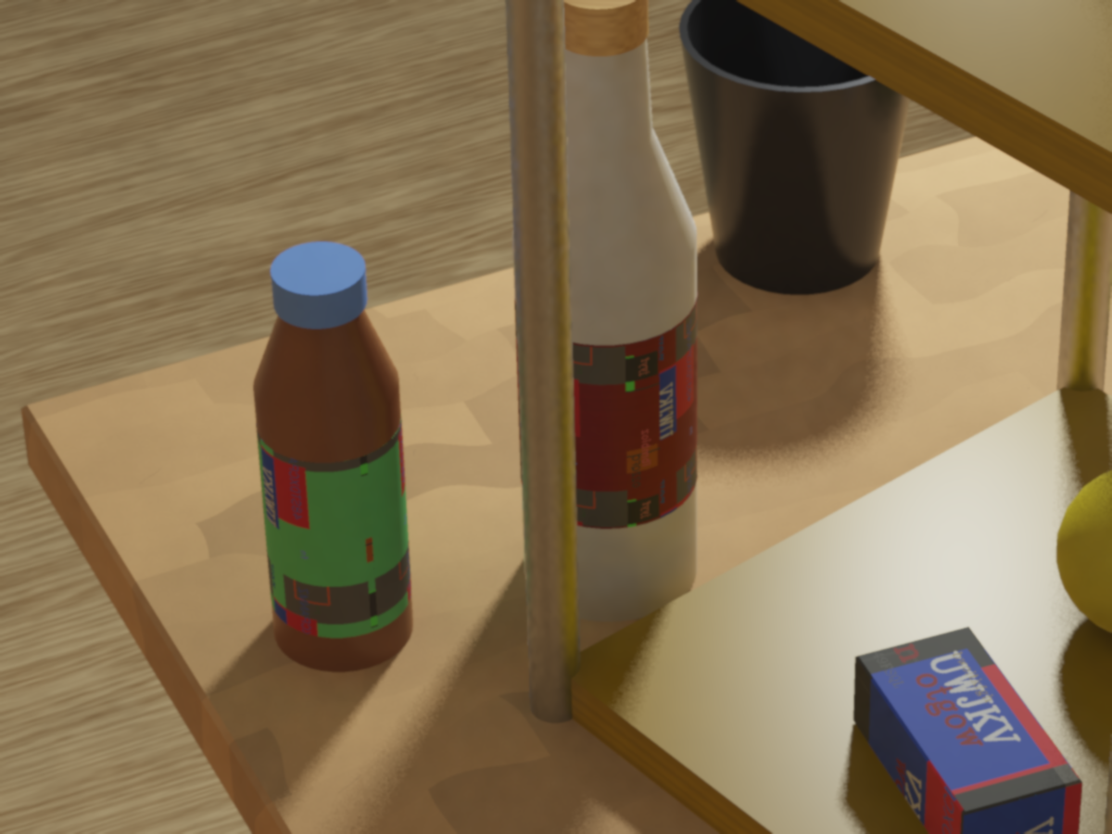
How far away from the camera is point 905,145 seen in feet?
8.855

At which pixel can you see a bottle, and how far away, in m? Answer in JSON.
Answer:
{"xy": [332, 468], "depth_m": 1.251}

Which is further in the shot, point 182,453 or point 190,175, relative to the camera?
point 190,175

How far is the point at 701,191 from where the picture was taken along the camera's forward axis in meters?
2.659

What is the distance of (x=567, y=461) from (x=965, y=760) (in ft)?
0.507

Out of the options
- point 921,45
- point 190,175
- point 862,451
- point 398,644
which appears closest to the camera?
point 921,45

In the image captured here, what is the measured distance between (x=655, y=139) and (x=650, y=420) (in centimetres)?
9.6

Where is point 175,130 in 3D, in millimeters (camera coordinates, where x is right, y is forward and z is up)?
(-268, 2737, 202)

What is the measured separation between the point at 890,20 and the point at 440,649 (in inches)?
14.86

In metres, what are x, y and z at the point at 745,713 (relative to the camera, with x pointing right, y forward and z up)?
(0.061, 1.253, -0.096)

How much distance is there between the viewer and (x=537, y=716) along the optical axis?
1.281m

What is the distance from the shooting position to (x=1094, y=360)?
1384 millimetres

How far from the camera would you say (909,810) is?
121.5cm

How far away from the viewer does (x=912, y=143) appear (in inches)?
106.37

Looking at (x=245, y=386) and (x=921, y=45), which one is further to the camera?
(x=245, y=386)

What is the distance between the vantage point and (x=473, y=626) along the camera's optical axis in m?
1.320

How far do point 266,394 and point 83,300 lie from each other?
1.341 meters

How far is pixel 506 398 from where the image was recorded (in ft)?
4.676
